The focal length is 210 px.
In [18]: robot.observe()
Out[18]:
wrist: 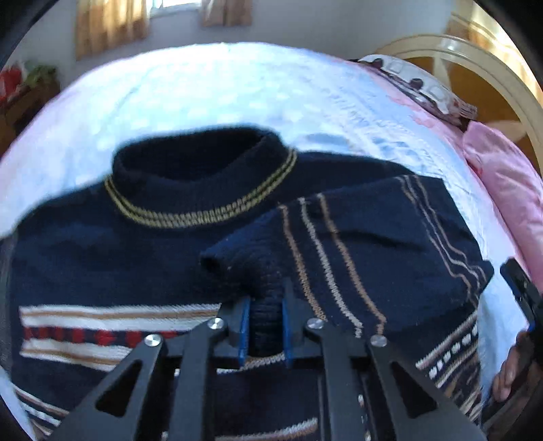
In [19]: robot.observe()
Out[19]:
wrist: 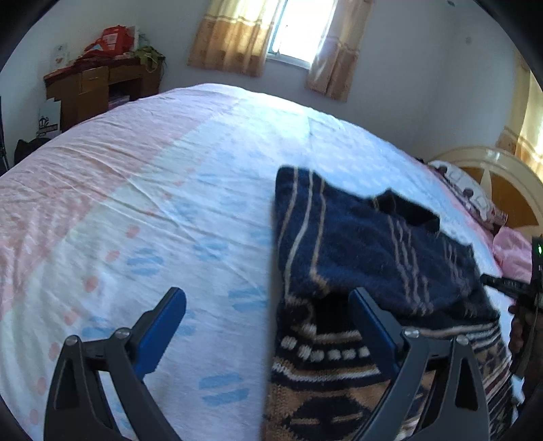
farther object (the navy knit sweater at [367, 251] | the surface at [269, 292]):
The navy knit sweater at [367, 251].
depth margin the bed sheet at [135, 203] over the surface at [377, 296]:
3.4cm.
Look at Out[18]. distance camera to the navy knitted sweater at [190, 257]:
14.7cm.
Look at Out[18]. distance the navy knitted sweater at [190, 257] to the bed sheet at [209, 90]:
33.2cm.
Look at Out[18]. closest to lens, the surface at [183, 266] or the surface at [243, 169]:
The surface at [183, 266].
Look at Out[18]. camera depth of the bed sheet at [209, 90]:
31.4cm.
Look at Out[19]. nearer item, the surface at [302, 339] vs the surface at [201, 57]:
The surface at [302, 339].
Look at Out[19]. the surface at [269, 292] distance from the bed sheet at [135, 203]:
15.5cm.
